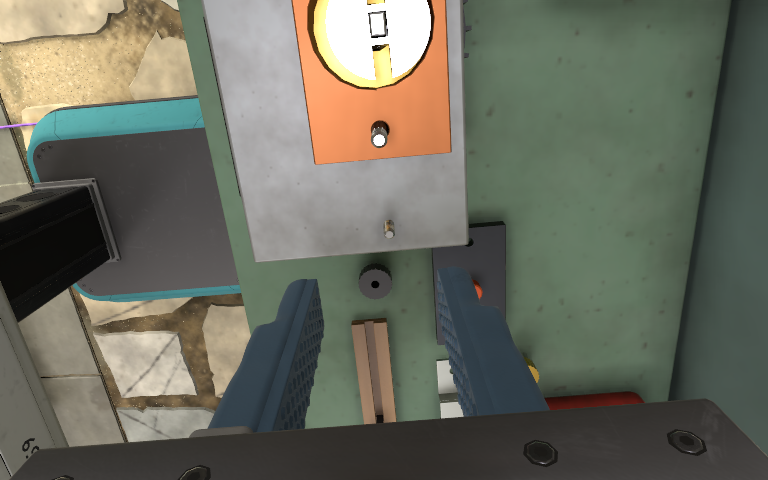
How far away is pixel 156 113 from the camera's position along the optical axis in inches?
35.94

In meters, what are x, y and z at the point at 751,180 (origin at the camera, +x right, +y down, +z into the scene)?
(0.250, -0.041, 0.310)

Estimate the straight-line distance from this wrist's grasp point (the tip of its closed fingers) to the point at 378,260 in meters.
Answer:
0.21

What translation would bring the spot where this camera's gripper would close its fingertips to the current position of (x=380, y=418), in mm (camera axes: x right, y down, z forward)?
(-2, 143, 255)

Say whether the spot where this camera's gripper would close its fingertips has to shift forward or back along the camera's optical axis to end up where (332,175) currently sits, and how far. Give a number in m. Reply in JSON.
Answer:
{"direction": "forward", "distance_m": 0.084}

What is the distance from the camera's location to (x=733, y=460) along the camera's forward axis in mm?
62

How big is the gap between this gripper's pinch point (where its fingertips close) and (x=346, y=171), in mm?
103

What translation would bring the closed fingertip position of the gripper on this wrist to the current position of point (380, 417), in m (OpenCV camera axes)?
(-0.002, 0.142, 0.256)

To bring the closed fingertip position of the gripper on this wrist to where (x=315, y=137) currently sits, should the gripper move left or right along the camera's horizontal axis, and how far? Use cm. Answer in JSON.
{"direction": "left", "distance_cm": 2.7}

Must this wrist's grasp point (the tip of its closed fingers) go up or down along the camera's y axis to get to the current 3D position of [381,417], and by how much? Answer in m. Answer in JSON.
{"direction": "down", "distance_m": 0.142}

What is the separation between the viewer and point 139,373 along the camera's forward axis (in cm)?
141.0

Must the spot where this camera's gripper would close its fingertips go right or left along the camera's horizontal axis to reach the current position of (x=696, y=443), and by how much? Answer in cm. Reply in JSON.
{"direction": "right", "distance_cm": 4.6}

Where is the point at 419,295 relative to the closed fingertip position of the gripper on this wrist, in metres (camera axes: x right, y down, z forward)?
(0.031, 0.026, 0.222)

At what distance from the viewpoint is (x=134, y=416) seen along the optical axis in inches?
57.77

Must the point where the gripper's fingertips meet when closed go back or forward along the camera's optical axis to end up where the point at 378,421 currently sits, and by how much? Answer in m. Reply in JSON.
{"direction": "forward", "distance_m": 0.251}

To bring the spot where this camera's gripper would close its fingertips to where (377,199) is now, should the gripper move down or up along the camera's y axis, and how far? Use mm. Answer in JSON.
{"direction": "up", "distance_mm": 43}

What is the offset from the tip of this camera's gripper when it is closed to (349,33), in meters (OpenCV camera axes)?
(-0.012, -0.100, 0.012)
